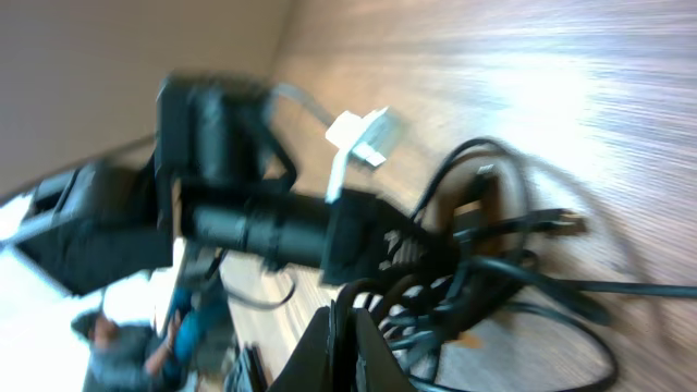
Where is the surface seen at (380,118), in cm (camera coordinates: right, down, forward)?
(2.6, -5.5, 25.4)

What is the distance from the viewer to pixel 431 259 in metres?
0.255

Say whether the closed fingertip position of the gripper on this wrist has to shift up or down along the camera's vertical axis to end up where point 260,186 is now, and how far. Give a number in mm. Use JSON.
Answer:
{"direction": "up", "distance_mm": 40}

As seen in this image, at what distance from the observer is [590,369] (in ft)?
0.619

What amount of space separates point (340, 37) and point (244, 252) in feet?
1.285

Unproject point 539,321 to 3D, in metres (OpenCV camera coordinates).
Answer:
(0.119, 0.078, 0.215)

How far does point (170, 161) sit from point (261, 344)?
1.423 feet

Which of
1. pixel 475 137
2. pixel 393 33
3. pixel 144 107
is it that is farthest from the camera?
pixel 144 107

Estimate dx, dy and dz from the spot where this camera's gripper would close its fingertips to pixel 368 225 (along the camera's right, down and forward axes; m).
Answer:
(0.016, -0.015, 0.136)

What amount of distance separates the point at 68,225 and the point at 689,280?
0.315 m

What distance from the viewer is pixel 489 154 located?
0.267m

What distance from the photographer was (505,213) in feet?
0.810

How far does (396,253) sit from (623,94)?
0.163m

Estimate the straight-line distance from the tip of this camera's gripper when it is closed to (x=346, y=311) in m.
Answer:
0.008

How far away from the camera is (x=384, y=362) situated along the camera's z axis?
0.209 ft

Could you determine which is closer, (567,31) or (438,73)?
(567,31)

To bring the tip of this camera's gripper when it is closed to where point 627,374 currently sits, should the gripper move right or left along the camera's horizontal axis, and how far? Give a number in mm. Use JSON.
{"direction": "right", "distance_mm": 142}

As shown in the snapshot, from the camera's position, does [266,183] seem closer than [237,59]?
Yes

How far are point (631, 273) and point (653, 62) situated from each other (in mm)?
115

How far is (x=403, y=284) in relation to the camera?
240mm

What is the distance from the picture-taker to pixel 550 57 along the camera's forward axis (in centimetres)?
23.9

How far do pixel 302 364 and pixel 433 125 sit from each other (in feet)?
0.949

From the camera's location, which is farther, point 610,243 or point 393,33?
point 393,33

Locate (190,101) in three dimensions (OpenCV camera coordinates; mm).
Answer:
(-90, -54, 203)

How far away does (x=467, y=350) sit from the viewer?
9.95 inches

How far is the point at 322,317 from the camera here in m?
0.084

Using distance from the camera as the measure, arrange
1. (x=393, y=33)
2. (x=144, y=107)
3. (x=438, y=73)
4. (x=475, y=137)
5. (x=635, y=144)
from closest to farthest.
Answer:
1. (x=635, y=144)
2. (x=475, y=137)
3. (x=438, y=73)
4. (x=393, y=33)
5. (x=144, y=107)
